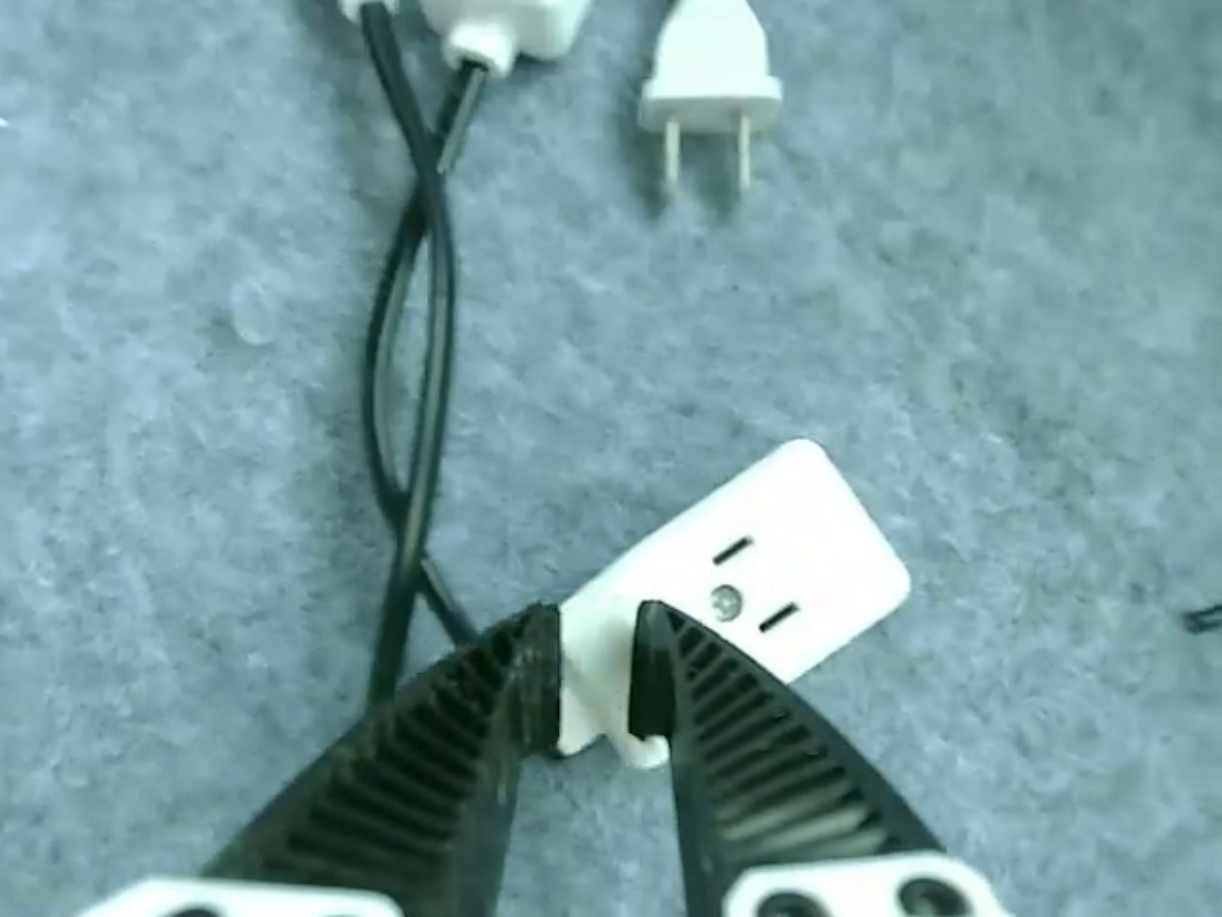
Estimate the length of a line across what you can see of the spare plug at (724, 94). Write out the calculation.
Real size ≈ 2.4 cm
Edge pixels: (641, 88), (782, 99)
Size in pixels = √((782 - 641)² + (99 - 88)²) = 141 px
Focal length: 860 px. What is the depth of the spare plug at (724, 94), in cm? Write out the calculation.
Distance = focal length × real size / size in pixels = 860 × 2.4 / 141 = 14.6 cm
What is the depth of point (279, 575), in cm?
14.5
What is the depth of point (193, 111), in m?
0.16
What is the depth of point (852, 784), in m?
0.09
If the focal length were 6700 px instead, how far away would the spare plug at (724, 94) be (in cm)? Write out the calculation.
Distance = focal length × real size / size in pixels = 6700 × 2.4 / 141 = 114.0 cm
